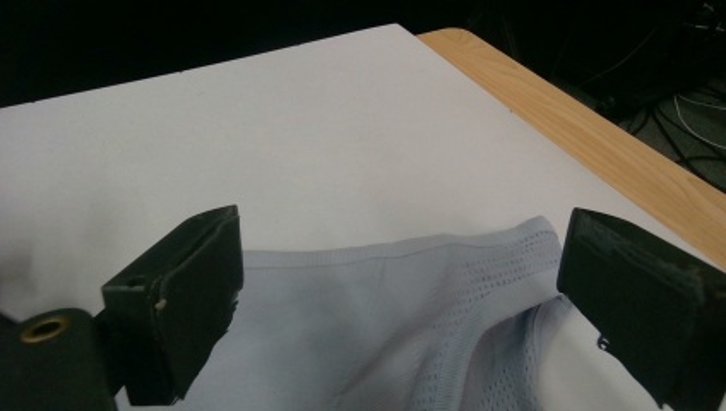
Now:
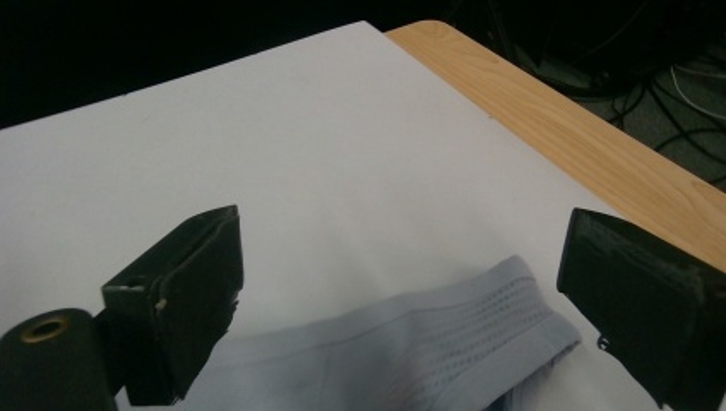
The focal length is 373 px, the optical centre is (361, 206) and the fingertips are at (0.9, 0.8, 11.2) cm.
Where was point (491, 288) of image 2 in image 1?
[518, 237]
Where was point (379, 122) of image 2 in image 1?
[412, 109]
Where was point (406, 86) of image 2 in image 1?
[436, 81]
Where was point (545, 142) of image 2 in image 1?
[558, 138]
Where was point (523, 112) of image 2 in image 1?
[539, 111]
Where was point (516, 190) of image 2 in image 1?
[534, 172]
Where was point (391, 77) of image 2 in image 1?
[422, 73]
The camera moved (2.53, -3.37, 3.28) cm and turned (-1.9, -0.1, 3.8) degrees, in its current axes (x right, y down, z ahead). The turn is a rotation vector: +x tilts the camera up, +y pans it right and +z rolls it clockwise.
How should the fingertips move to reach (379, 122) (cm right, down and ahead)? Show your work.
Match in image 1: (412, 109)
Lens distortion: small
Corrected for the turn = (412, 109) rotated by (1.9, 0.1, -3.8) degrees = (406, 92)
Shift in y = 92 − 122 = -30 px
Pixels from centre = 92 − 206 = -114 px
Depth = (focal length × move down − pixels from centre × move ahead) / shift = (373 × (-3.37) − (-114) × 3.28) / (-30) = (-1257.01 − (-373.92)) / (-30) = -883.09 / (-30) = 29.4 cm
Right of the camera = (x − centre x) × depth / focal length = (379 − 361) × 29.4 / 373 = 1.4 cm
Down from the camera = (y − centre y) × depth / focal length = (122 − 206) × 29.4 / 373 = -6.6 cm
Offset = (right, down, depth) − fingertips = (1.4, -6.6, 29.4) − (0.9, 0.8, 11.2) = (0.5, -7.4, 18.2) cm
Would closing now pinch that exact spot? no
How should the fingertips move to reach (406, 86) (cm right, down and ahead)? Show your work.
Match in image 1: (436, 81)
Lens distortion: small
Corrected for the turn = (436, 81) rotated by (1.9, 0.1, -3.8) degrees = (429, 62)
Shift in y = 62 − 86 = -24 px
Pixels from centre = 62 − 206 = -144 px
Depth = (focal length × move down − pixels from centre × move ahead) / shift = (373 × (-3.37) − (-144) × 3.28) / (-24) = (-1257.01 − (-472.32)) / (-24) = -784.69 / (-24) = 32.7 cm
Right of the camera = (x − centre x) × depth / focal length = (406 − 361) × 32.7 / 373 = 3.9 cm
Down from the camera = (y − centre y) × depth / focal length = (86 − 206) × 32.7 / 373 = -10.5 cm
Offset = (right, down, depth) − fingertips = (3.9, -10.5, 32.7) − (0.9, 0.8, 11.2) = (3.0, -11.3, 21.5) cm
Would closing now pinch that exact spot? no
